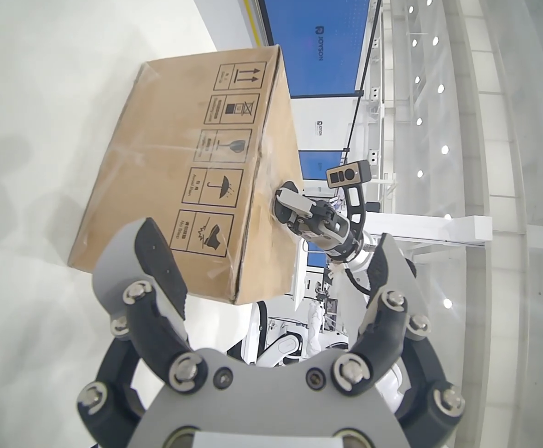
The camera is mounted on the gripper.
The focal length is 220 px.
Question: From where the camera is, is the spot at 308,209 the more distant one compared to the spot at 460,269?
Answer: no

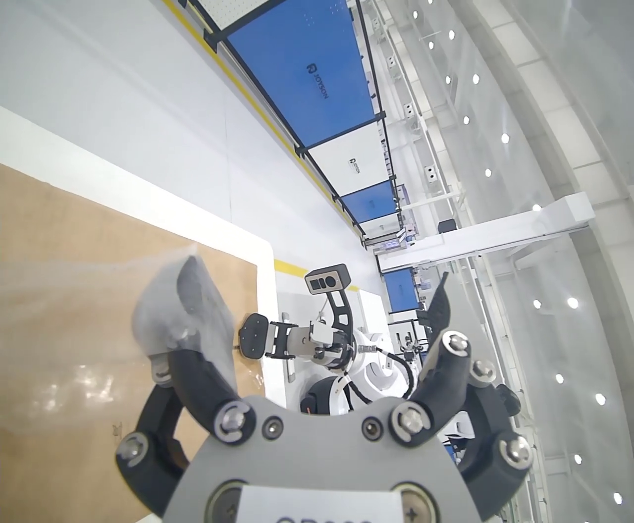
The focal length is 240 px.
Question: From where the camera is, is the spot at 453,27 the more distant one compared to the spot at 549,69?
Answer: yes

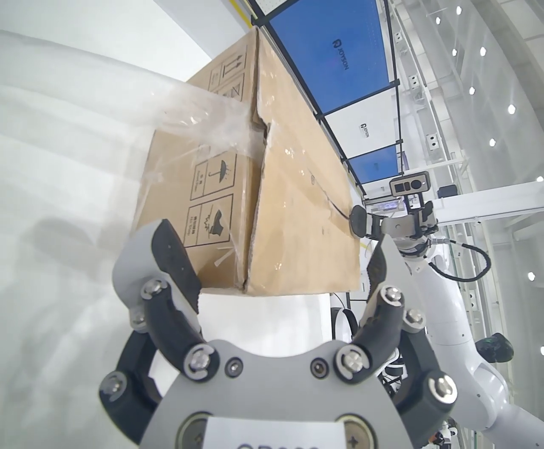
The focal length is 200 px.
Question: From where the camera is, is the spot at 420,48 the more distant one compared to the spot at 106,12?
Answer: yes

